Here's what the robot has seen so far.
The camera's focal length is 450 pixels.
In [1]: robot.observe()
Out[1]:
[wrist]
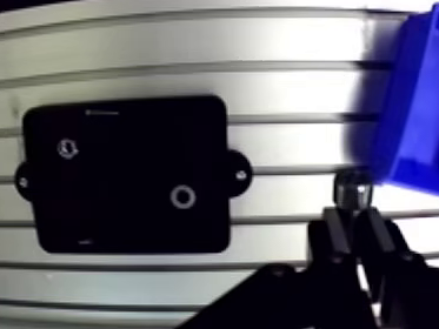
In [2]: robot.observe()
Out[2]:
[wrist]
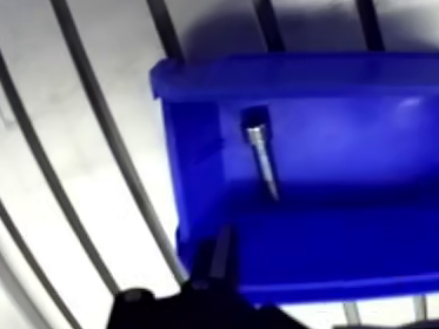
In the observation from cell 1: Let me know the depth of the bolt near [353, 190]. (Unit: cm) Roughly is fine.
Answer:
16 centimetres.
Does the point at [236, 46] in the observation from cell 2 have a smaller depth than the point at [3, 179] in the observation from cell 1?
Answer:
Yes.
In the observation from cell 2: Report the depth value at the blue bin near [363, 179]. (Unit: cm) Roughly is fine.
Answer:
25 centimetres.
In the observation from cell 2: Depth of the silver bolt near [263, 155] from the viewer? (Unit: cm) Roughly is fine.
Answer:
24 centimetres.
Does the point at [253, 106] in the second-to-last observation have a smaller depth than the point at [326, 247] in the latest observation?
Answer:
No.
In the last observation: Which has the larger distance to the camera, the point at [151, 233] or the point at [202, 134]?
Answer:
The point at [151, 233].
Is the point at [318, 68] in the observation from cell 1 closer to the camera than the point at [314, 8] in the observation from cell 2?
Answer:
No.
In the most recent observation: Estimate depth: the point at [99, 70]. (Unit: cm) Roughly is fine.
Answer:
23 centimetres.
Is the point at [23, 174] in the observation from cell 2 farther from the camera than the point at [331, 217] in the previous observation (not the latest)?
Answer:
Yes.
